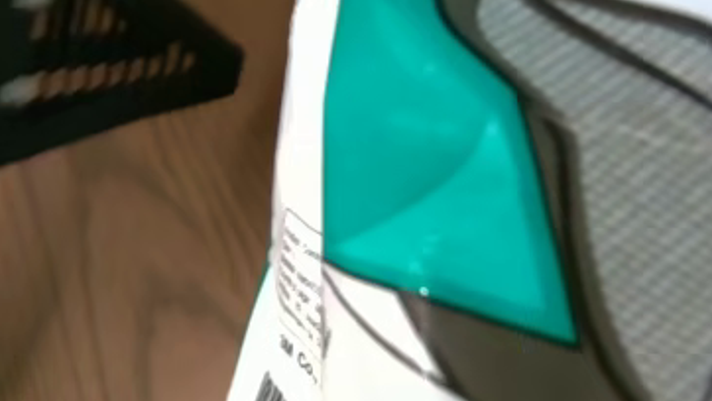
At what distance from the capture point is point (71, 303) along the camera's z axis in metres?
0.315

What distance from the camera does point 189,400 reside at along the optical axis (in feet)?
0.890

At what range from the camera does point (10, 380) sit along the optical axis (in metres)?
0.316

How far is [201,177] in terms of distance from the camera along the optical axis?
0.305 meters

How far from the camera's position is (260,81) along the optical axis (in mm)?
309

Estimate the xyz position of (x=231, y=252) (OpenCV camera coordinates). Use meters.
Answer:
(-0.055, 0.023, 0.285)

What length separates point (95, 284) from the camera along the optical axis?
312 millimetres

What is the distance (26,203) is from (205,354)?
15.0 cm

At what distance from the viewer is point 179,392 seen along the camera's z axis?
10.81 inches

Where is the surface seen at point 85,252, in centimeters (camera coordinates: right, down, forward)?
(-13.3, 2.6, 32.1)

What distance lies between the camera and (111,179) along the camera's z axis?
0.329 m

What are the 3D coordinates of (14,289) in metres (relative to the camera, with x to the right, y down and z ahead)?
(-0.174, 0.046, 0.334)

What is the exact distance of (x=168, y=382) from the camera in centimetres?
27.8

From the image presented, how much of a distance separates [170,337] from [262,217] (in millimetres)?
67
